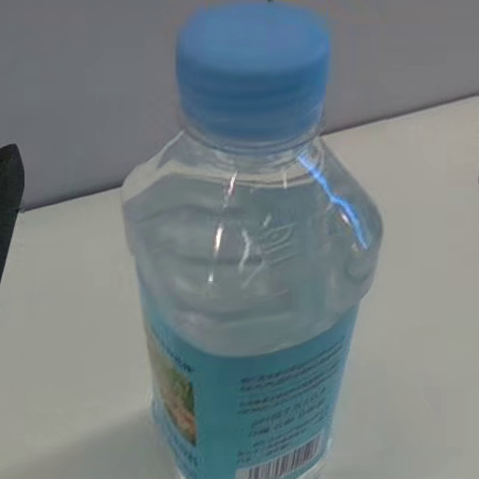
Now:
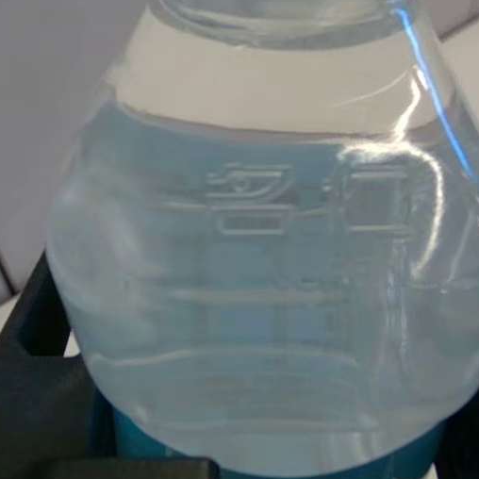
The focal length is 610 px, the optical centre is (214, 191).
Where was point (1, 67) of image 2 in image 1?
out of view
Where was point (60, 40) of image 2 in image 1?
out of view
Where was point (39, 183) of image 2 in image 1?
out of view
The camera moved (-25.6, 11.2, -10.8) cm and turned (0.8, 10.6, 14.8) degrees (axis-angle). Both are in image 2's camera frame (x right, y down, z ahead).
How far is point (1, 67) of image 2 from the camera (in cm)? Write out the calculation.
Match in image 1: out of view, so can't triangulate
Depth ≈ 25.8 cm
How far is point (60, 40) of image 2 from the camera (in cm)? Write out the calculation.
Match in image 1: out of view, so can't triangulate
Depth ≈ 27.1 cm
